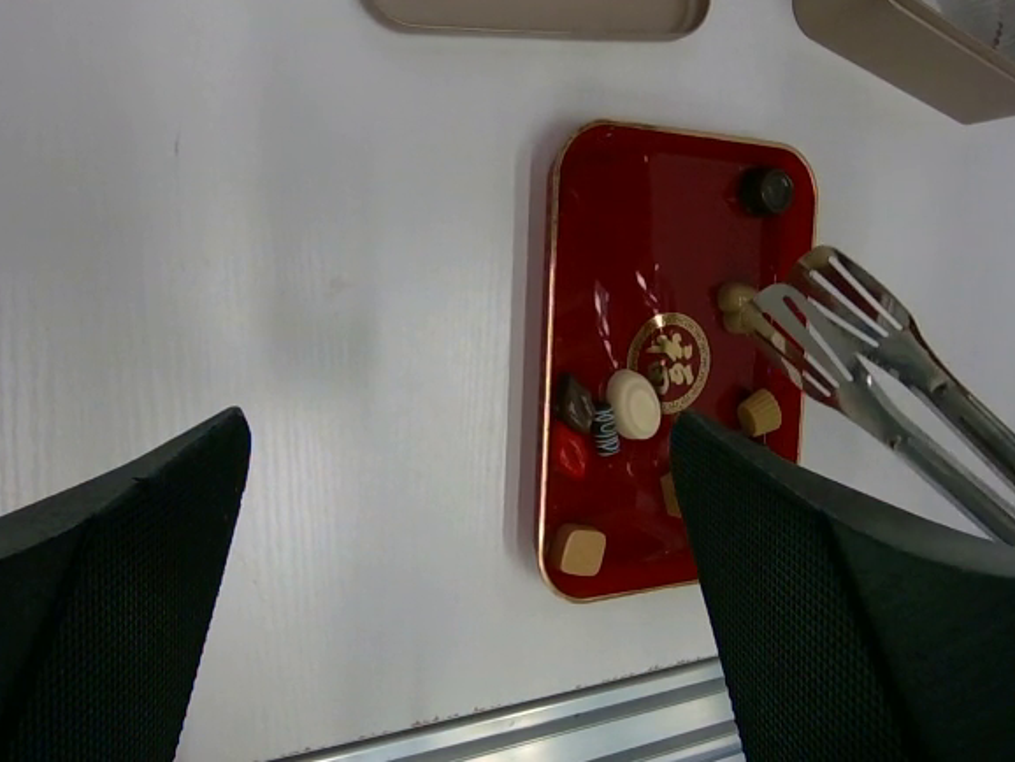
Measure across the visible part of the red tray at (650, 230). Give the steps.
Real size ≈ 23.9 cm
Edge pixels: (662, 586), (686, 132)
Size in the image = √((686 − 662)² + (586 − 132)²) = 455 px
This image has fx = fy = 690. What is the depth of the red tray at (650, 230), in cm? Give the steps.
Depth = focal length × real size / size in the image = 690 × 23.9 / 455 = 36.2 cm
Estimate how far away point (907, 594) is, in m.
0.071
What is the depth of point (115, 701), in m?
0.093
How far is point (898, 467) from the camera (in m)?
0.457
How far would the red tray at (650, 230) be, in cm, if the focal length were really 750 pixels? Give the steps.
Depth = focal length × real size / size in the image = 750 × 23.9 / 455 = 39.4 cm
